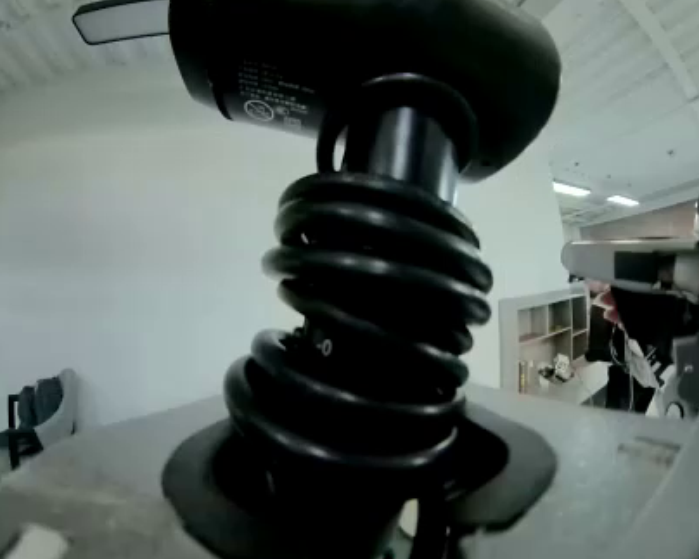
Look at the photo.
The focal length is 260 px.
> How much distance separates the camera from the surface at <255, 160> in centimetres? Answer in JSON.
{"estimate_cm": 115.5}
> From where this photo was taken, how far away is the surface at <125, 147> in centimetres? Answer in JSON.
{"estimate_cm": 96.2}
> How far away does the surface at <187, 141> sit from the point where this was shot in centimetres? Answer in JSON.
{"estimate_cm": 105.9}
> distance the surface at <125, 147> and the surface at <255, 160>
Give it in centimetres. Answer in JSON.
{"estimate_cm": 70.4}
